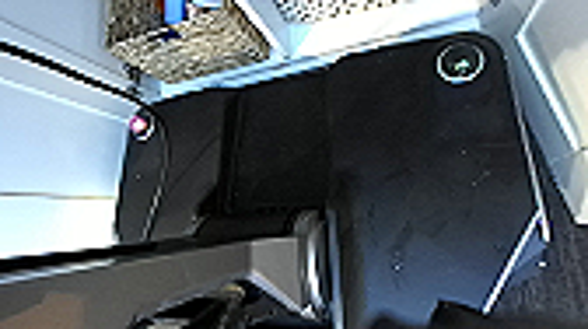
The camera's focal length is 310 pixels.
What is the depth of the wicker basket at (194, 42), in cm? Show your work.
Actual size ≈ 35.6 cm
Endpoints: (106, 42), (264, 42)
Size in pixels = 264 − 106 = 158 px
Depth = focal length × actual size ÷ size in pixels = 310 × 35.6 ÷ 158 = 69.8 cm
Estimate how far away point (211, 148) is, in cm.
53.3
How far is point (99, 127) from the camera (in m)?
0.67
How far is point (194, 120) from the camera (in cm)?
56.6
